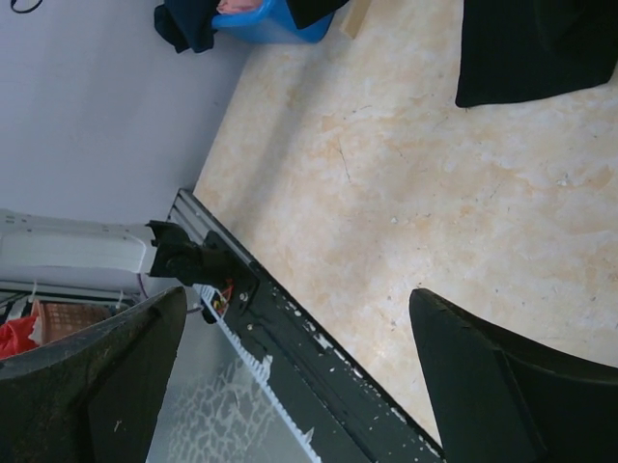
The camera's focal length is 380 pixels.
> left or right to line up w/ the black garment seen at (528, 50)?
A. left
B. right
B
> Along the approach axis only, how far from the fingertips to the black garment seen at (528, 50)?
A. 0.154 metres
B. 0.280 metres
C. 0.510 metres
B
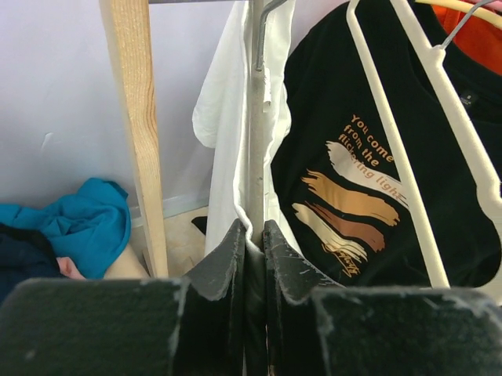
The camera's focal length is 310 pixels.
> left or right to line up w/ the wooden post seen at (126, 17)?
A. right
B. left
B
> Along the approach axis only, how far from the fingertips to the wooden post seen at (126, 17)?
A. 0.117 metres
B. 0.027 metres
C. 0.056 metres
B
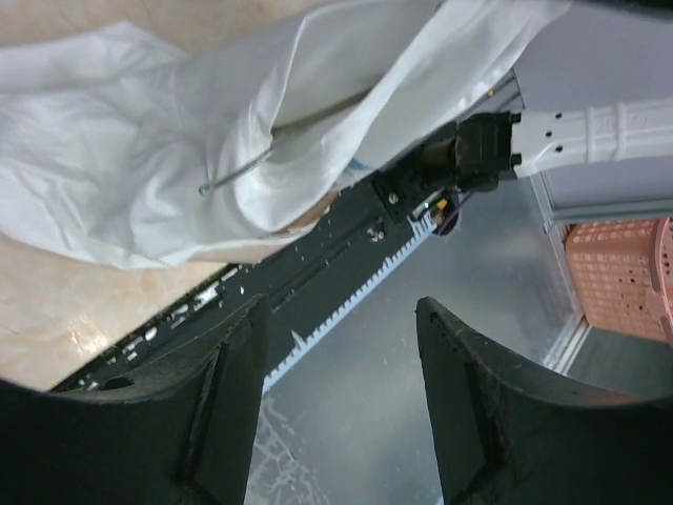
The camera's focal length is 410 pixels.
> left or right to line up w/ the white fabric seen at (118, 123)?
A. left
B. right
A
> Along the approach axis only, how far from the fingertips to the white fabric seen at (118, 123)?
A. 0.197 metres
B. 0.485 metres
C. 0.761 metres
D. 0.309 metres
A
